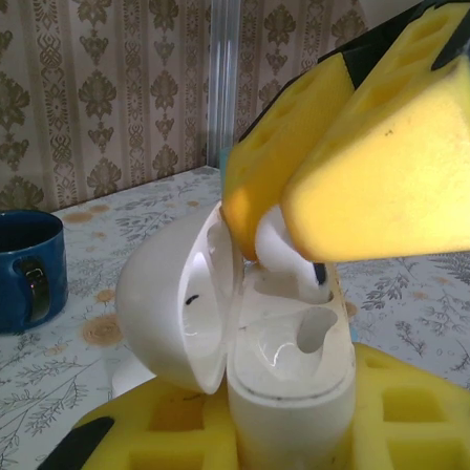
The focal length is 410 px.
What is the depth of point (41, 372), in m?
0.33
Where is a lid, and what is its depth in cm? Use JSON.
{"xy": [180, 280], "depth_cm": 5.8}
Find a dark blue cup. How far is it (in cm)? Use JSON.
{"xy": [7, 268], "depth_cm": 32.7}
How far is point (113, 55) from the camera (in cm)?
63.4
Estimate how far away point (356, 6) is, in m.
0.69
